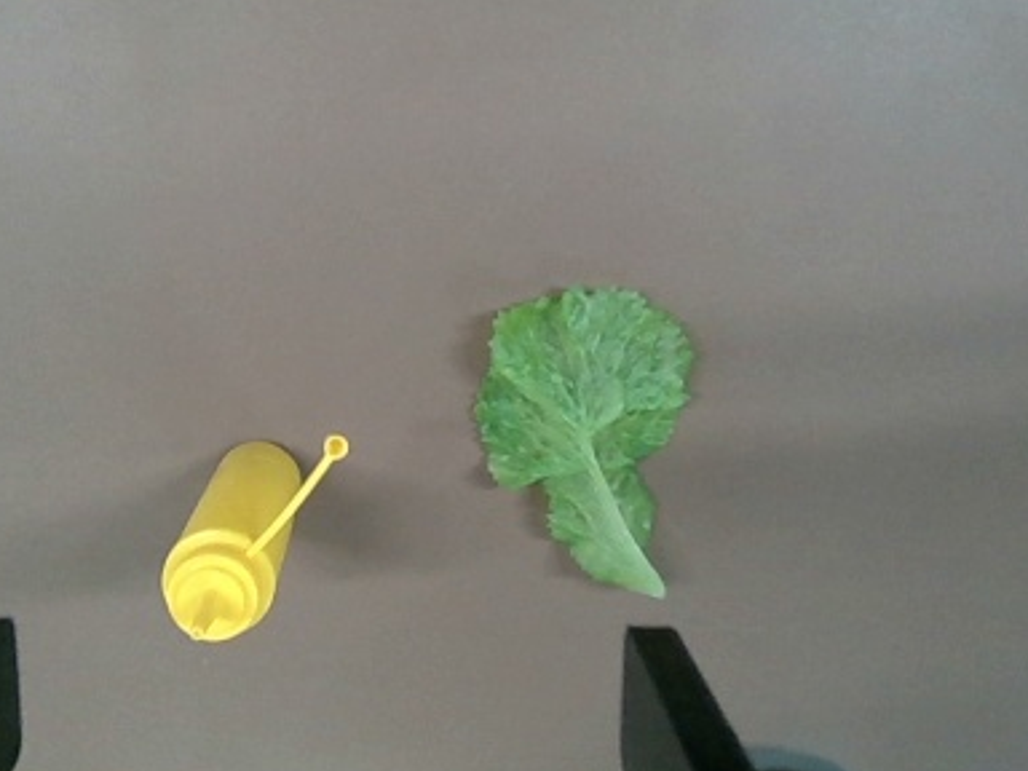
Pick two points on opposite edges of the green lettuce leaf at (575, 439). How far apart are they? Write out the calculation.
True size ≈ 13.7 cm
Endpoints: (563, 541), (595, 291)
Size in the image = √((595 - 563)² + (541 - 291)²) = 252 px
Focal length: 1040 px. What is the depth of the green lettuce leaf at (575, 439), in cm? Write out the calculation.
Distance from the camera = focal length × true size / size in the image = 1040 × 13.7 / 252 = 56.5 cm
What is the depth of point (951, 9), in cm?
54.4
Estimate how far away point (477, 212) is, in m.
0.55
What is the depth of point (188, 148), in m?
0.55
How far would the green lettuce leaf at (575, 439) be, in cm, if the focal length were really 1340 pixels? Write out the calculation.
Distance from the camera = focal length × true size / size in the image = 1340 × 13.7 / 252 = 72.8 cm
